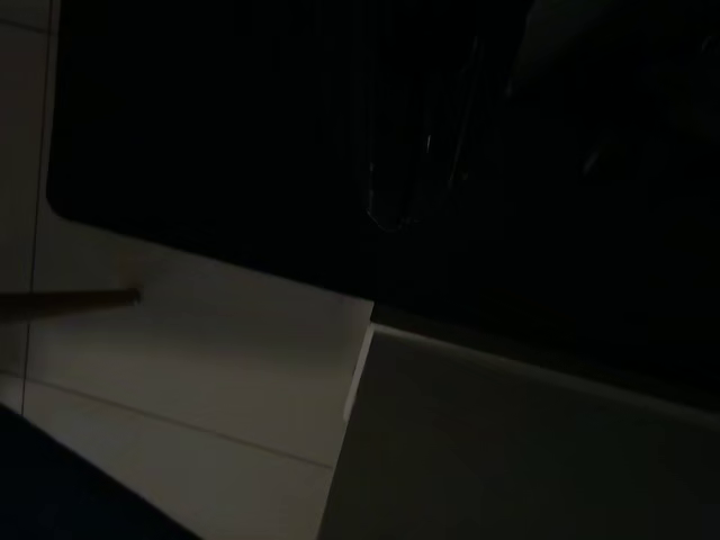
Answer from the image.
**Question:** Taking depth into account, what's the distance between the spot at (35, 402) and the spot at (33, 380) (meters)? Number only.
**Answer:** 0.039

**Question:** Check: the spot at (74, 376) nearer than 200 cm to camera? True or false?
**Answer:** True.

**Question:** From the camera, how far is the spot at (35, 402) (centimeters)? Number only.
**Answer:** 80.8

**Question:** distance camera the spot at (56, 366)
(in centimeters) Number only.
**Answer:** 79.8

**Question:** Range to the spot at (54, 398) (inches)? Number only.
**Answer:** 31.7

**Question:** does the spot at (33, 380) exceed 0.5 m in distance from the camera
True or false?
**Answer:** True.

